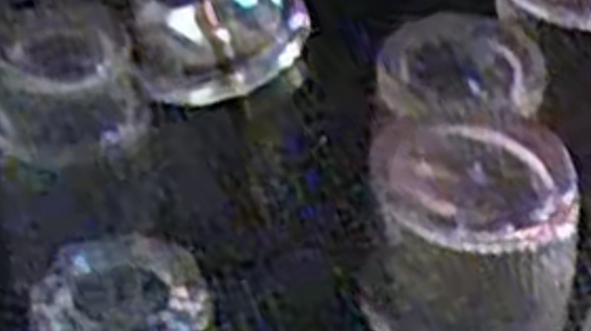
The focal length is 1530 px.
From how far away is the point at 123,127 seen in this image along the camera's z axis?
0.631 m

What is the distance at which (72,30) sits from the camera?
61.5 cm

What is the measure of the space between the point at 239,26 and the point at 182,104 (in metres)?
0.042

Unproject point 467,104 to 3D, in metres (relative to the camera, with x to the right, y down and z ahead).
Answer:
(0.065, -0.023, 0.573)

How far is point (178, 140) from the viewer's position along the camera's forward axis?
64.2 centimetres

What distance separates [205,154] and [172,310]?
14.2cm

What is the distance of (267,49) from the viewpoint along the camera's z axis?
25.16 inches

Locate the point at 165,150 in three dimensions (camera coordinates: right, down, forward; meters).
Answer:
(-0.054, -0.006, 0.644)

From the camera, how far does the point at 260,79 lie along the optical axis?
25.14 inches

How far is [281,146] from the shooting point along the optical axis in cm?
65.8

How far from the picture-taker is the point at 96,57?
617mm

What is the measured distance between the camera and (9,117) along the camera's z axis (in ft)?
2.010

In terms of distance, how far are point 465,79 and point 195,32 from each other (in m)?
0.118

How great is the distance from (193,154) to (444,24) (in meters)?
0.119

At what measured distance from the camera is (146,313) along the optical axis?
1.693ft

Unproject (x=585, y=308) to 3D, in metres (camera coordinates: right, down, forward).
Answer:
(0.119, 0.059, 0.621)

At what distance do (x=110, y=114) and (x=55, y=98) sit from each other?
0.077 feet
